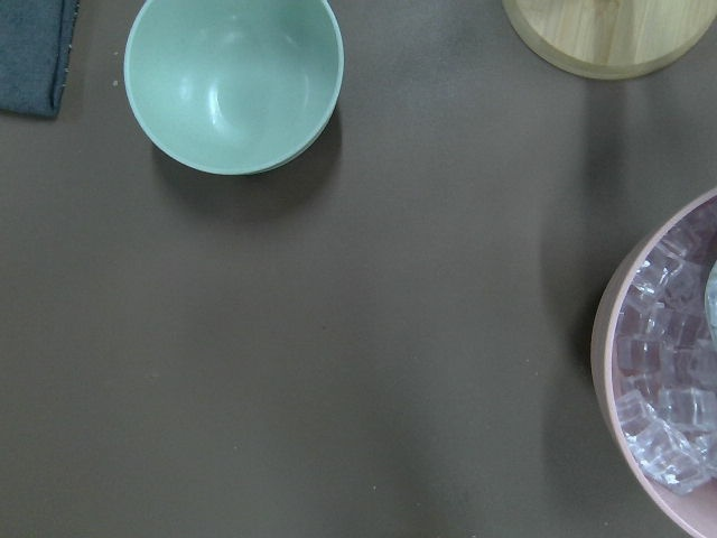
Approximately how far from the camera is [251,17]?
351mm

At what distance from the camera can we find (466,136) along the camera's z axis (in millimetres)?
357

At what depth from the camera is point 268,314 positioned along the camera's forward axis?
1.192 ft

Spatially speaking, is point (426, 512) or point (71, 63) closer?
point (426, 512)

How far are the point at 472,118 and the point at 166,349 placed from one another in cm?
26.8

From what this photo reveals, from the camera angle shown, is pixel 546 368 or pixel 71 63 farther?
pixel 71 63

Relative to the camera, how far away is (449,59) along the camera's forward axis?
0.36 m

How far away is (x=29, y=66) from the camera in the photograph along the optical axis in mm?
368

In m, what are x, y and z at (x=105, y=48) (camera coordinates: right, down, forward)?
(-0.185, -0.159, 0.377)

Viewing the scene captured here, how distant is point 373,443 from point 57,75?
0.34m

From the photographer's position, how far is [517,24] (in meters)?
0.35

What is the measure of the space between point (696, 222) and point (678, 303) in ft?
0.16

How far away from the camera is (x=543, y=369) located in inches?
13.77

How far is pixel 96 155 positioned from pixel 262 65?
137 mm

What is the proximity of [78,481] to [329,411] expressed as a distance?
188 mm

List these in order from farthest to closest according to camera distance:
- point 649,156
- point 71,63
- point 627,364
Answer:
point 71,63 > point 649,156 > point 627,364

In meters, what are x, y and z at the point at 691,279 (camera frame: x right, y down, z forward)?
(0.188, 0.007, 0.292)

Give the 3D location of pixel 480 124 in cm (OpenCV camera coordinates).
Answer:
(8.3, -9.8, 35.7)

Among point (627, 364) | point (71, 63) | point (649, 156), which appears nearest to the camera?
point (627, 364)

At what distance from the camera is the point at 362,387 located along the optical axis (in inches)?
14.10

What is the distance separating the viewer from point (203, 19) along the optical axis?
343 mm
